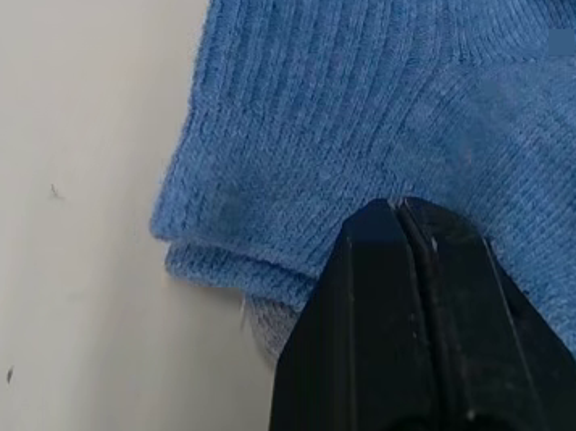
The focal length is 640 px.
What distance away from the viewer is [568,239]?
8.5cm

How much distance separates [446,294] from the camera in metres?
0.067

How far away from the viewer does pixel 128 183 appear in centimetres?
11.7

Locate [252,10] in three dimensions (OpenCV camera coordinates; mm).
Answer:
(-6, -34, 105)

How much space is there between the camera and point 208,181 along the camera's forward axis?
102 mm

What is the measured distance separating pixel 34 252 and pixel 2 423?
27 millimetres

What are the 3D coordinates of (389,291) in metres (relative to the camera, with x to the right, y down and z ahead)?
(0.011, 0.008, 0.069)

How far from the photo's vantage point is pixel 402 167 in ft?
0.330

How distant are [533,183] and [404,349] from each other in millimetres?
39

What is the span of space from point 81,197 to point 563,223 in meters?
0.081

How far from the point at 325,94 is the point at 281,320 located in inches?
1.44

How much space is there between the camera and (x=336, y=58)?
105 mm

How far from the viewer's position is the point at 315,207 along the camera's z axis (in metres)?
0.099

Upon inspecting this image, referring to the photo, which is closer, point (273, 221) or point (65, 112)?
point (273, 221)

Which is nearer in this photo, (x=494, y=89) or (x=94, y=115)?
(x=494, y=89)

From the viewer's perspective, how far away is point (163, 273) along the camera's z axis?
10.9 centimetres

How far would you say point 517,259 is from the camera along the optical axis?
86mm

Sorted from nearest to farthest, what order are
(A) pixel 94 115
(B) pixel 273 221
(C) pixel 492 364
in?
(C) pixel 492 364
(B) pixel 273 221
(A) pixel 94 115

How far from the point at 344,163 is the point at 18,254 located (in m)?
0.059

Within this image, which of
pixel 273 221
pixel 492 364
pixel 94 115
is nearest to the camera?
pixel 492 364

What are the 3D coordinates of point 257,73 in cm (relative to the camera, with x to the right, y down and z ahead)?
(-0.5, -2.3, 10.4)

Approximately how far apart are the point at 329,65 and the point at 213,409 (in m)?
0.057
